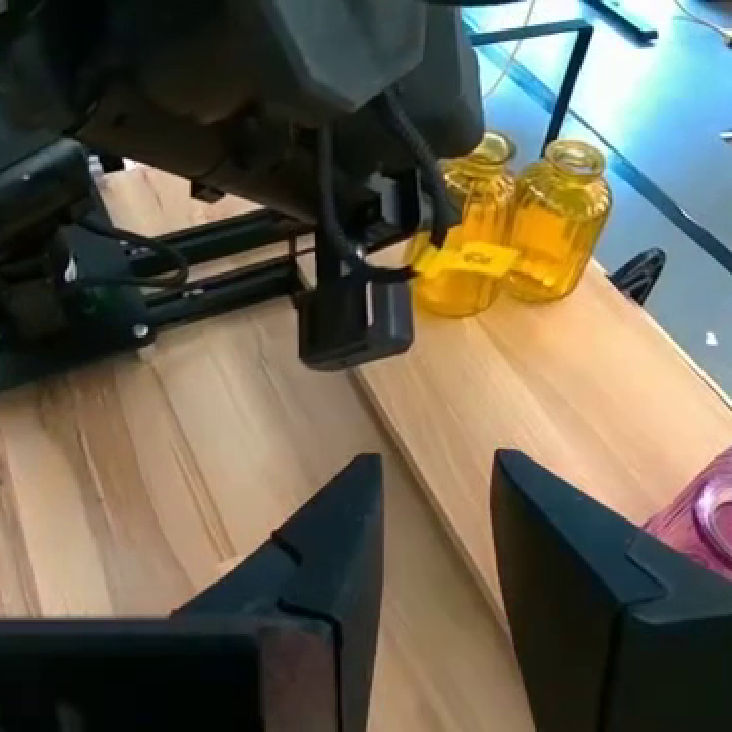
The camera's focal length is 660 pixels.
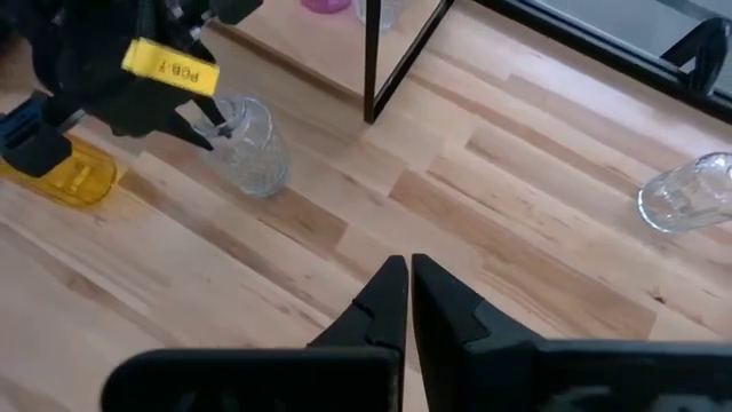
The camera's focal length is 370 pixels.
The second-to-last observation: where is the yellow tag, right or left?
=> right
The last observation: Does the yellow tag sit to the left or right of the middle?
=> left
